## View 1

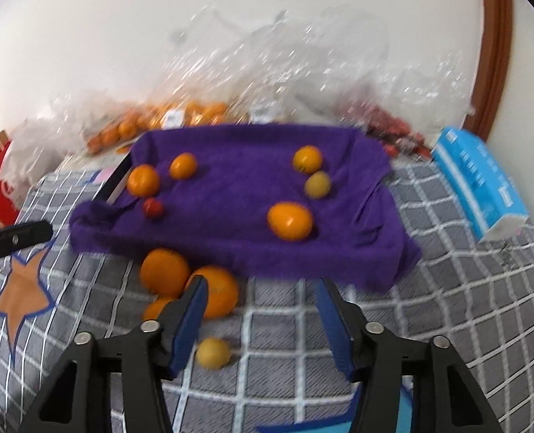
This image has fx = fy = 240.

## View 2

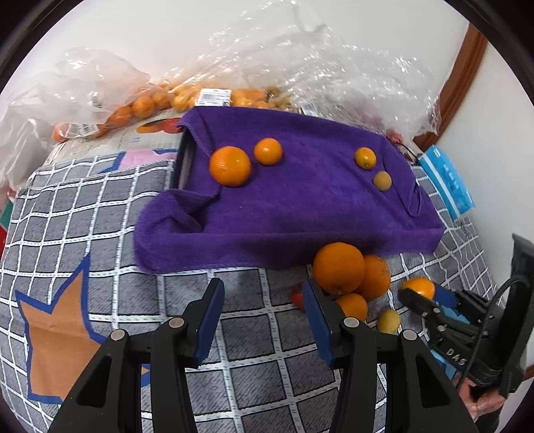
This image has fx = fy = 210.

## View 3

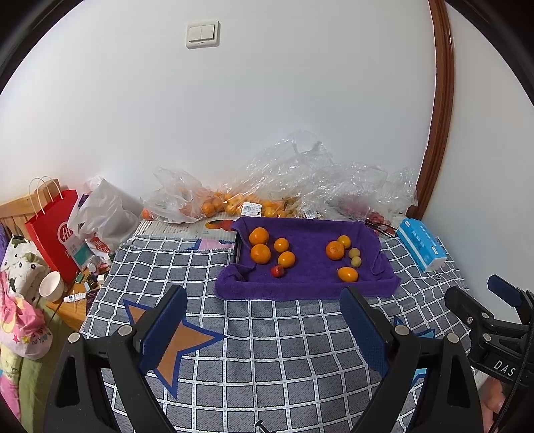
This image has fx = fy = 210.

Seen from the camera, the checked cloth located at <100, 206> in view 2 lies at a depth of 16.4cm.
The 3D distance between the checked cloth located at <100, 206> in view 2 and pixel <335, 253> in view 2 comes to 22.7cm.
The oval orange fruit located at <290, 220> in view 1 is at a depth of 20.7cm.
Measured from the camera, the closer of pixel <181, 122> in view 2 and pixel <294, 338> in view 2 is pixel <294, 338> in view 2.
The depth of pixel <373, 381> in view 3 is 21.5cm.
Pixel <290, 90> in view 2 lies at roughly 27.5cm from the camera.
